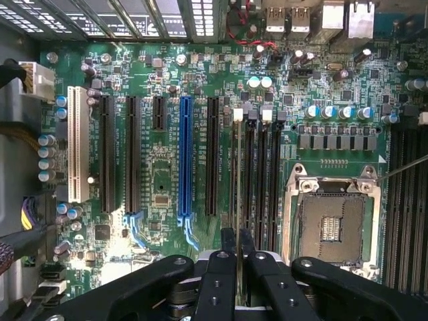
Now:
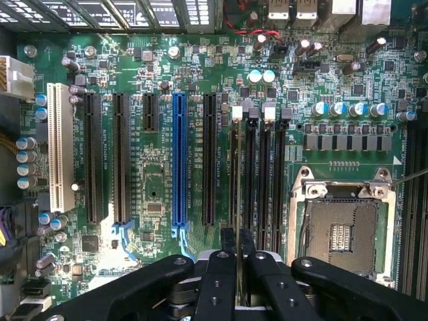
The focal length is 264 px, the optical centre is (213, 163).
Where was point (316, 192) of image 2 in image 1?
[309, 187]
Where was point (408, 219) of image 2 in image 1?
[391, 211]
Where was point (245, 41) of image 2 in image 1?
[245, 51]
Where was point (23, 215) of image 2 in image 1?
[43, 205]
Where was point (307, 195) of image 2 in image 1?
[301, 190]
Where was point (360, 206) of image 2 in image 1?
[348, 200]
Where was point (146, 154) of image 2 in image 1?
[154, 151]
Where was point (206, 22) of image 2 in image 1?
[211, 33]
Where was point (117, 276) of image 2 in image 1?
[127, 262]
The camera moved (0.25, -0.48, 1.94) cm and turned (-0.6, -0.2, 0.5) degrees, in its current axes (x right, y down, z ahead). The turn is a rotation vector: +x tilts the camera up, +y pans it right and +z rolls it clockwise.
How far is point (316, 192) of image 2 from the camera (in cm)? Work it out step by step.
In image 1: (309, 187)
Lens distortion: small
With the camera's turn undone = (309, 187) rotated by (0.6, 0.2, -0.5) degrees = (310, 183)
Disparity in y = 183 - 192 = -9 px, too small to triangulate
Estimated depth: about 18.3 cm
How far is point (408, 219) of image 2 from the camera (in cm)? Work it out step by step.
In image 1: (391, 211)
Lens distortion: small
With the camera's turn undone = (391, 211) rotated by (0.6, 0.2, -0.5) degrees = (392, 207)
Disparity in x = 392 - 408 = -16 px
Pixels from centre = 392 - 213 = 179 px
Depth = (focal length * move right - pixels from centre * move ahead) / disparity = (264 * 0.25 - 179 * 1.94) / (-16) = (66 - 347.26) / (-16) = -281.26 / (-16) = 17.6 cm
